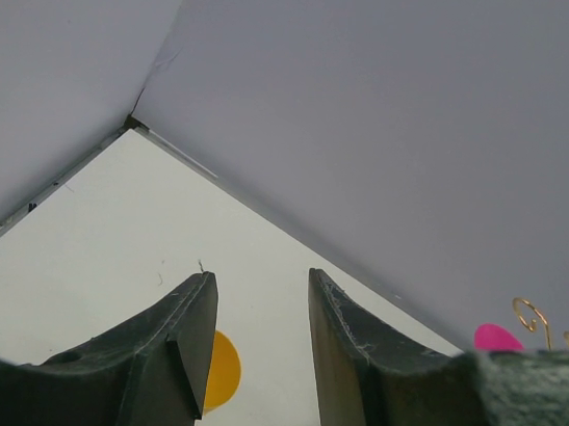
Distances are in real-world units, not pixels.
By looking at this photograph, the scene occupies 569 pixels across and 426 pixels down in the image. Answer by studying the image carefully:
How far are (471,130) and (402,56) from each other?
176mm

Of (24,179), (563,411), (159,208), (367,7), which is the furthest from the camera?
(159,208)

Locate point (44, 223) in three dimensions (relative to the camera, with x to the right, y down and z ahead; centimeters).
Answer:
(-34.5, 1.6, 57.4)

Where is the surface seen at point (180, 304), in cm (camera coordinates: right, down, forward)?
(-2.6, 2.3, 10.1)

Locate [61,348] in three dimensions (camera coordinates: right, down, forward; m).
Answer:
(-0.272, 0.166, 0.482)

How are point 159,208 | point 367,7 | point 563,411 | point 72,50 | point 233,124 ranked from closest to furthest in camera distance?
point 563,411 → point 72,50 → point 367,7 → point 159,208 → point 233,124

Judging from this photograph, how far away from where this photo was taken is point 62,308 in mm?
514

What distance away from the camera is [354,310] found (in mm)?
98

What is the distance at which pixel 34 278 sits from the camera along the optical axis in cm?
51.8

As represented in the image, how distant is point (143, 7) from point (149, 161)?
0.293m

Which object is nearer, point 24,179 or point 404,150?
point 24,179

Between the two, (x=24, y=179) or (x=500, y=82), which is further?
(x=500, y=82)

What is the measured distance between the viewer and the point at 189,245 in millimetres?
701

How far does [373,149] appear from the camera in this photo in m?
0.764

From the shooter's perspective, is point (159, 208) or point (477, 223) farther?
point (477, 223)

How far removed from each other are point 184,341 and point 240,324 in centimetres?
58.6

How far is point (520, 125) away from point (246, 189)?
1.727ft

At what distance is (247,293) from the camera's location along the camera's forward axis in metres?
0.705

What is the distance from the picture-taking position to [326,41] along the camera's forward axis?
2.205 feet

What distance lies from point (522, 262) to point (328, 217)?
409 millimetres

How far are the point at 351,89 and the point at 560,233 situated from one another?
486 mm

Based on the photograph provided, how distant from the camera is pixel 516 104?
2.170 feet

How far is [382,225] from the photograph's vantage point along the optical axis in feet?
2.825
